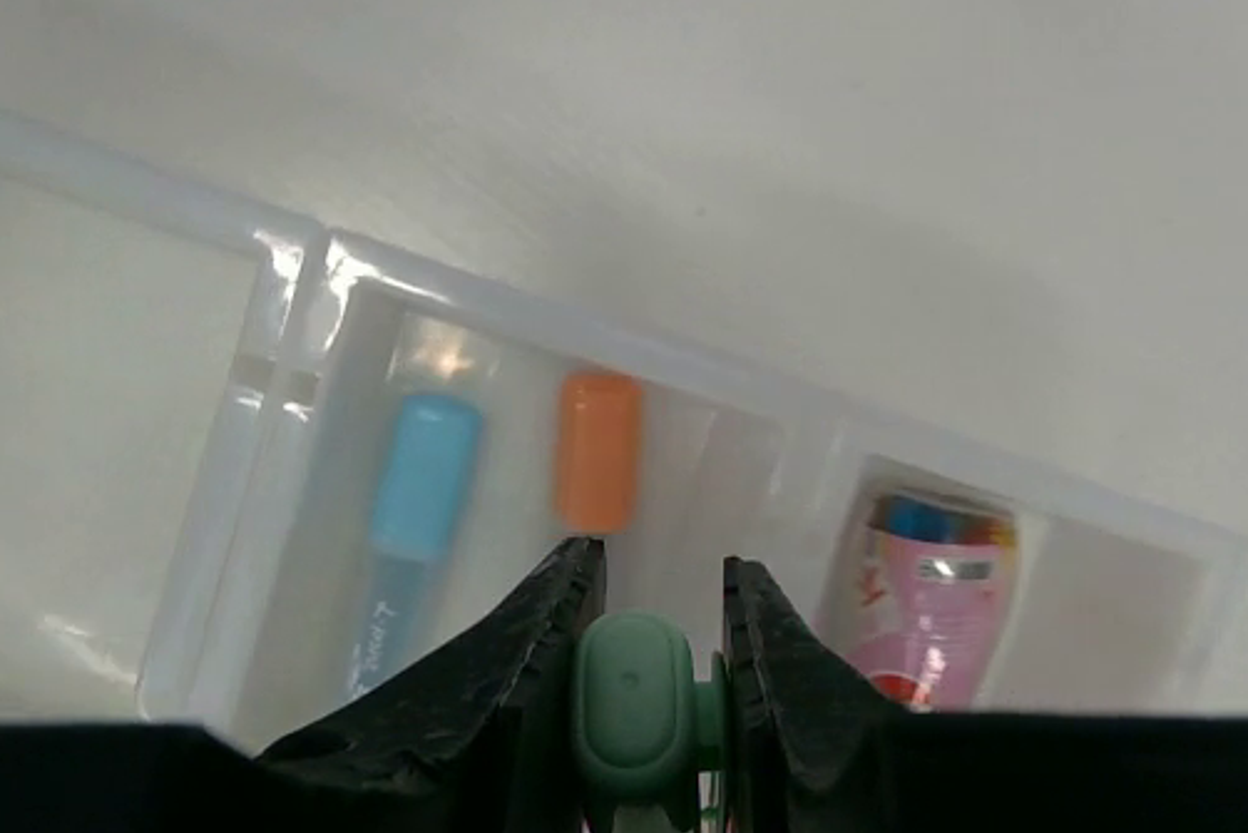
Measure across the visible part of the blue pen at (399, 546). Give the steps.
True span ≈ 2.1 cm
Edges: (369, 538), (443, 558)
Span in pixels = √((443 − 369)² + (558 − 538)²) = 77 px
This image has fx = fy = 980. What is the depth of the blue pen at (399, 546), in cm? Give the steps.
Depth = focal length × true span / span in pixels = 980 × 2.1 / 77 = 26.7 cm
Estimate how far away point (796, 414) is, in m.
0.229
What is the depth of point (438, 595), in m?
0.287
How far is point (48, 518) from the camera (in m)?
0.273
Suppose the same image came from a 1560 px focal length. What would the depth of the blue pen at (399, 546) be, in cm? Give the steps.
Depth = focal length × true span / span in pixels = 1560 × 2.1 / 77 = 42.5 cm
